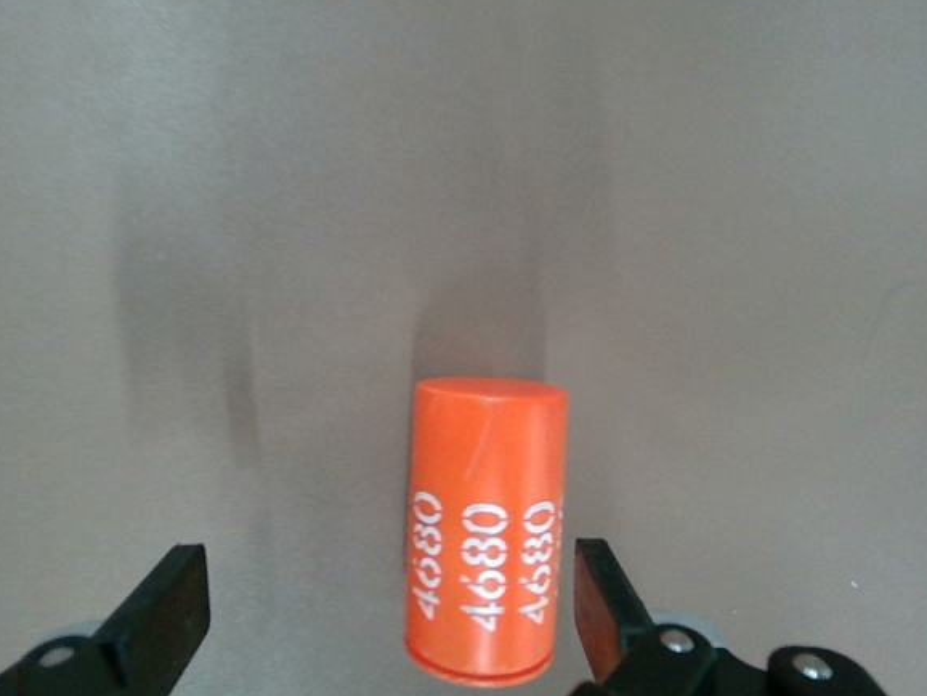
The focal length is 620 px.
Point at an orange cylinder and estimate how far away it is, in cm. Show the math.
Pixel: (486, 459)
Edges: (407, 528), (559, 535)
Size in pixels = √((559 - 407)² + (535 - 528)²) = 152 px
Real size ≈ 4.5 cm
Distance from the camera = focal length × real size / size in pixels = 620 × 4.5 / 152 = 18.4 cm
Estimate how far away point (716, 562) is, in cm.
23.1
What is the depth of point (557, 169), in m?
0.214
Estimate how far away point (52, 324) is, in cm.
18.3
